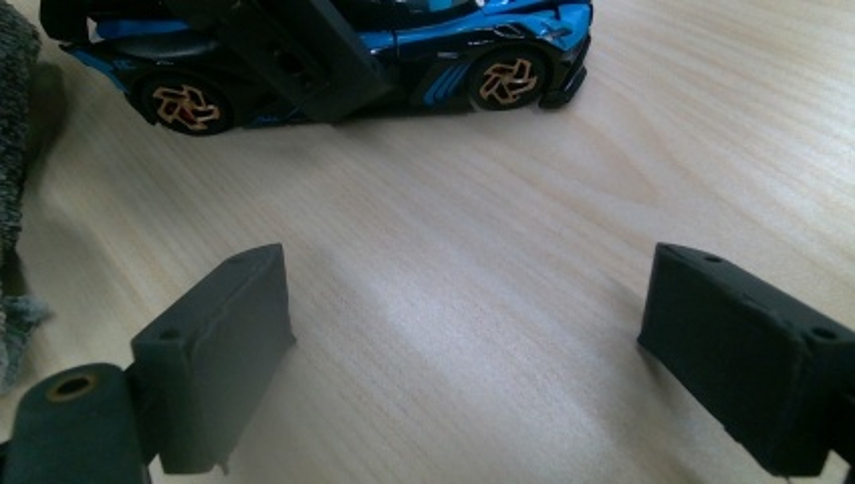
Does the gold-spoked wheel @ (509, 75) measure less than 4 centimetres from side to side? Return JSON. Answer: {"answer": true}
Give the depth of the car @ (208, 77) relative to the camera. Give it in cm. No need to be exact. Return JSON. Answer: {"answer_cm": 11}
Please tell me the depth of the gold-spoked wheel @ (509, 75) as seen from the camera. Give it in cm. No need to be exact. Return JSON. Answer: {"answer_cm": 12}
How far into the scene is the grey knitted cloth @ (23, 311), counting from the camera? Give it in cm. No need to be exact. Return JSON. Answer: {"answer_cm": 10}
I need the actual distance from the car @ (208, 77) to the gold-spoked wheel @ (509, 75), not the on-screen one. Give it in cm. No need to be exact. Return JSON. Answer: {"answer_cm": 8}
